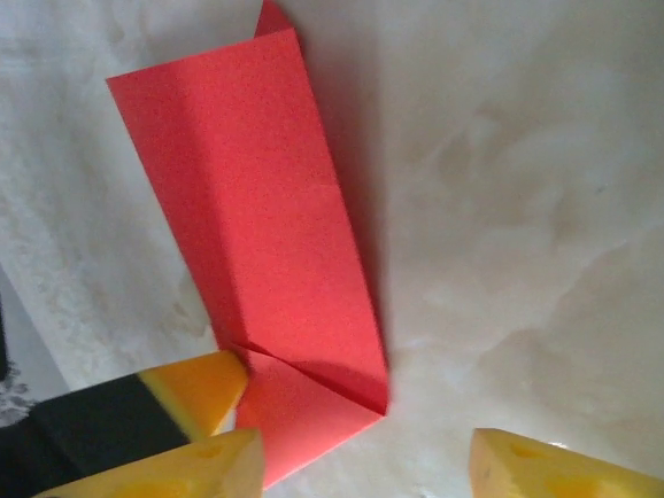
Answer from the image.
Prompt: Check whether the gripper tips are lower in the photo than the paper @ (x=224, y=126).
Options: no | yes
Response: yes

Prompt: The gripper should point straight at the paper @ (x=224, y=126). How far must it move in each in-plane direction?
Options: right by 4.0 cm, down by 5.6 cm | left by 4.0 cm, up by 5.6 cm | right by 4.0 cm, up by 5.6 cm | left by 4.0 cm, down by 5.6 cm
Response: left by 4.0 cm, up by 5.6 cm

